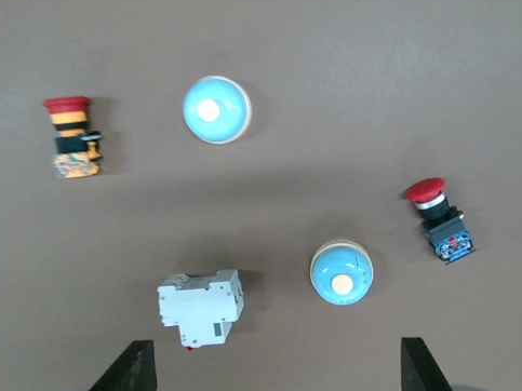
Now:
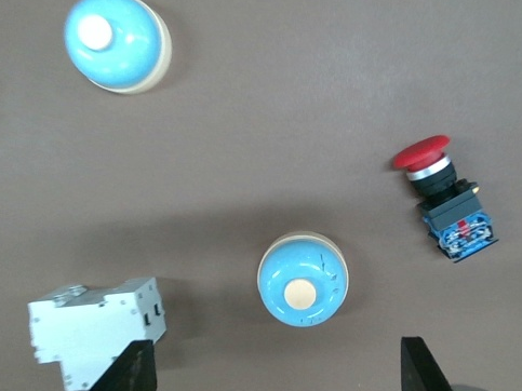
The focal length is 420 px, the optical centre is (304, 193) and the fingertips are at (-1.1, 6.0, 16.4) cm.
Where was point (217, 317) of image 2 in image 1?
[280, 296]
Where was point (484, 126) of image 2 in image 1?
[469, 170]
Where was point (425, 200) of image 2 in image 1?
[427, 221]
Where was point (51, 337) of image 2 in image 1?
[172, 309]
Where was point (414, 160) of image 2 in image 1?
[421, 196]
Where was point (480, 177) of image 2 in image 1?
[465, 205]
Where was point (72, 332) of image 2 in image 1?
[187, 306]
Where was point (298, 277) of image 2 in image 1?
[340, 273]
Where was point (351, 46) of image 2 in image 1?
[378, 113]
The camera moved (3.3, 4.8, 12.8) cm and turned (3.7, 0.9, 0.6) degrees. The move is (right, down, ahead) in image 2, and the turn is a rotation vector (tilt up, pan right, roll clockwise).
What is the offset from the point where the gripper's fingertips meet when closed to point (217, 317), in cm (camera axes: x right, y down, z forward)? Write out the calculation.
Same point in image 1: (280, 296)
Lens distortion: small
With the camera's turn undone = (280, 296) rotated by (-3.7, -0.9, -0.6) degrees = (274, 326)
Parallax in x = 274 - 217 = 57 px
Pixels from centre = 274 - 304 = -30 px
Depth = (focal length × move right - pixels from centre × move ahead) / parallax = (420 × 3.3 - (-30) × 12.8) / 57 = (1386 - (-384)) / 57 = 1770 / 57 = 31.1 cm
Right of the camera = (x - centre x) × depth / focal length = (217 - 304) × 31.1 / 420 = -6.4 cm
Down from the camera = (y - centre y) × depth / focal length = (317 - 193) × 31.1 / 420 = 9.2 cm
From the fingertips = (right, down, depth) - fingertips = (-6.4, 9.2, 31.1) - (-1.1, 6.0, 16.4) = (-5.3, 3.2, 14.7) cm
Would closing now pinch that exact spot? no
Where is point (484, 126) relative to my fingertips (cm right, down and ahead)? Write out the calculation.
Same point in image 1: (469, 170)
Lens distortion: small
With the camera's turn undone = (469, 170) rotated by (-3.7, -0.9, -0.6) degrees = (461, 196)
Parallax in y = 196 - 126 = 70 px
Pixels from centre = 196 - 193 = 3 px
Depth = (focal length × move down - pixels from centre × move ahead) / parallax = (420 × 4.8 - 3 × 12.8) / 70 = (2016 - 38.4) / 70 = 1977.6 / 70 = 28.3 cm
Right of the camera = (x - centre x) × depth / focal length = (484 - 304) × 28.3 / 420 = 12.1 cm
Down from the camera = (y - centre y) × depth / focal length = (126 - 193) × 28.3 / 420 = -4.5 cm
From the fingertips = (right, down, depth) - fingertips = (12.1, -4.5, 28.3) - (-1.1, 6.0, 16.4) = (13.2, -10.5, 11.9) cm
Would closing now pinch that exact spot? no
